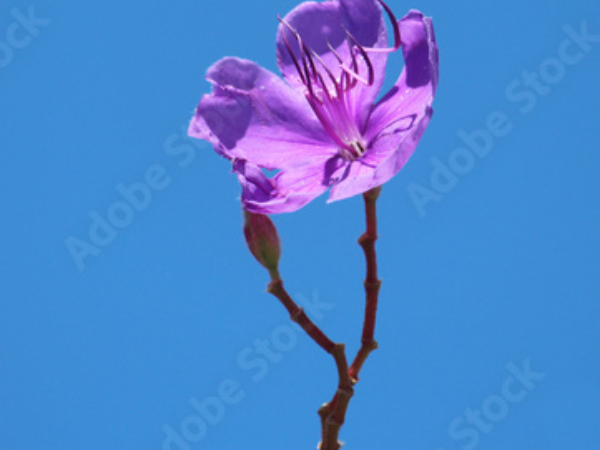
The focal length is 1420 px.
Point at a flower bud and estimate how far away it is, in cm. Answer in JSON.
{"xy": [261, 239], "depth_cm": 39.0}
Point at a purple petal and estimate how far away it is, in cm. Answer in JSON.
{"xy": [398, 113], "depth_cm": 40.0}
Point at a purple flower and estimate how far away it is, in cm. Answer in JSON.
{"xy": [324, 102], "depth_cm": 40.9}
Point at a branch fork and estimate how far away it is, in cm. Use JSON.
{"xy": [334, 347], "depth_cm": 37.9}
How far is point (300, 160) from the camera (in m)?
0.406
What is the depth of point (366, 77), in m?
0.417
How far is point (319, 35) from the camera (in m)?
0.425
